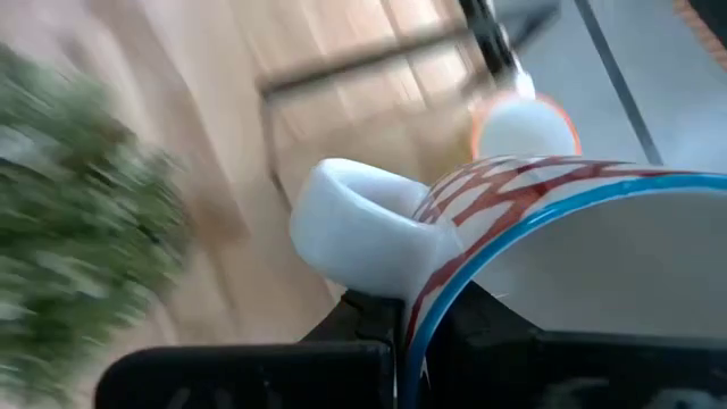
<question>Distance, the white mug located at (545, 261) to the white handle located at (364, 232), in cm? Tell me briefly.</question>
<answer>~7.2 centimeters</answer>
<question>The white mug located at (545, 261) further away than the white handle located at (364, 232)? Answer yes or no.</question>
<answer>Yes.</answer>
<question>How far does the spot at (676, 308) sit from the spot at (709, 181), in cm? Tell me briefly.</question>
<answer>Close to 6.0 centimeters.</answer>
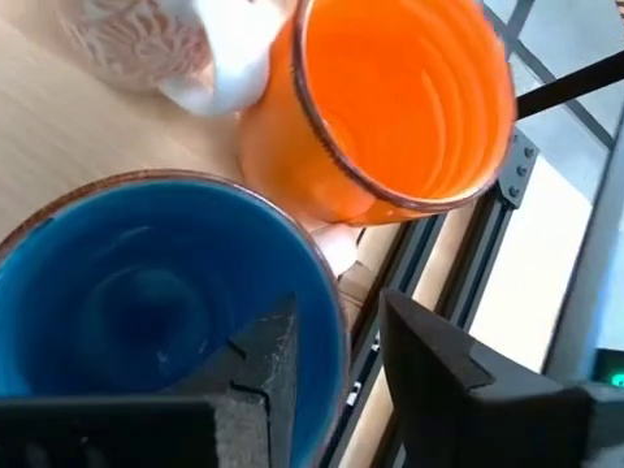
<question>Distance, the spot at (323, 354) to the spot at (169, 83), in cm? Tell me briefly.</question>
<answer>~12.5 centimeters</answer>
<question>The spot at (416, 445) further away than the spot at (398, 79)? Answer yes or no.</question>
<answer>No.</answer>
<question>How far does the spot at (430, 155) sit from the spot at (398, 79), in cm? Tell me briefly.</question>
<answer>Close to 3.7 centimeters.</answer>
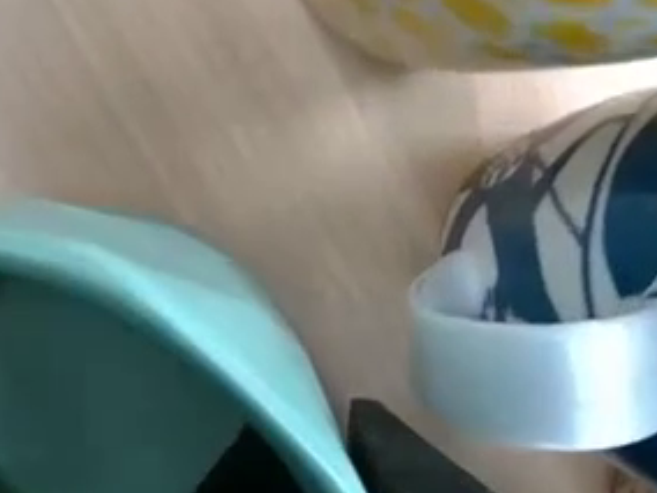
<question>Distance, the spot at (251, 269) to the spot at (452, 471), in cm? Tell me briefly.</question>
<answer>~10.7 centimeters</answer>
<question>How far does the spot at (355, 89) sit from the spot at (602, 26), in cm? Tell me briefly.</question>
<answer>Close to 9.4 centimeters.</answer>
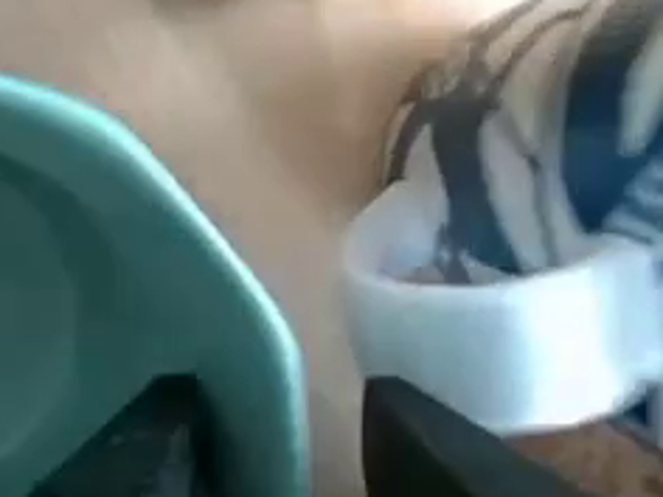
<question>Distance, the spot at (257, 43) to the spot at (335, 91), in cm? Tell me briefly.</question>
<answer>~1.9 centimeters</answer>
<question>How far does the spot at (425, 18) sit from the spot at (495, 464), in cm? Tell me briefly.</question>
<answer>Close to 13.0 centimeters.</answer>
